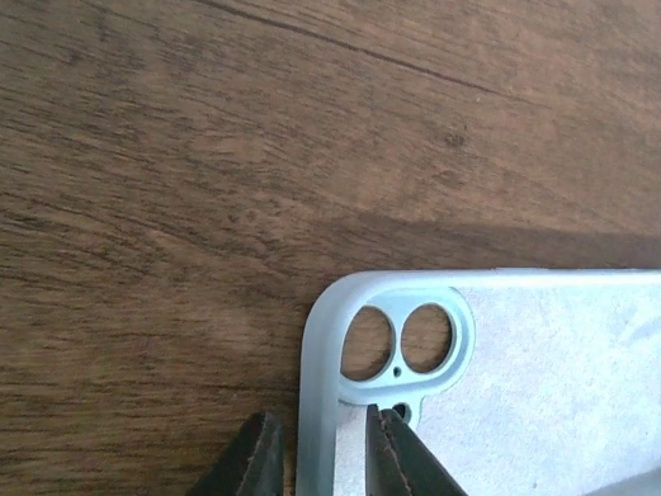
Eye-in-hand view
- What's the z-distance of point (656, 425) from the camera?
- roughly 167 mm
- What's the z-distance of point (93, 52) from the camera?
- roughly 79 mm
- What's the z-distance of point (245, 332) from the camera?
- roughly 94 mm
